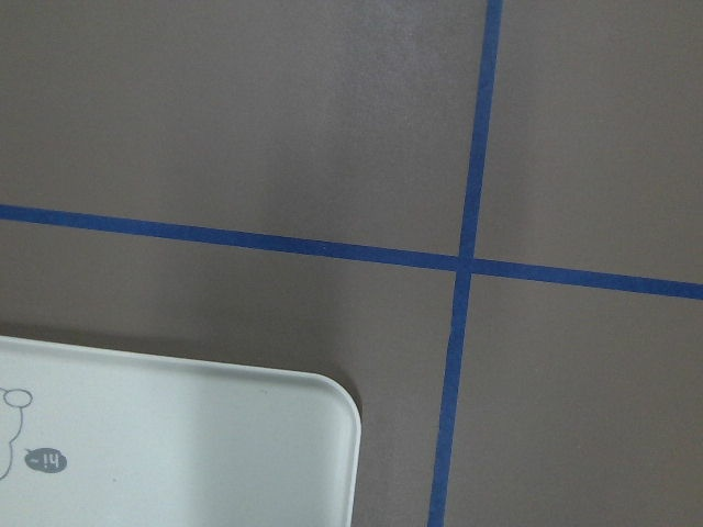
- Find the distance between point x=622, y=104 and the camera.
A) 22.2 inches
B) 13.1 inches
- B)
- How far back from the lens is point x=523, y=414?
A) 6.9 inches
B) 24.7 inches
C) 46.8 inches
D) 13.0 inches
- D)
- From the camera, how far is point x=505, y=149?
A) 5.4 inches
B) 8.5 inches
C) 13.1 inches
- C)
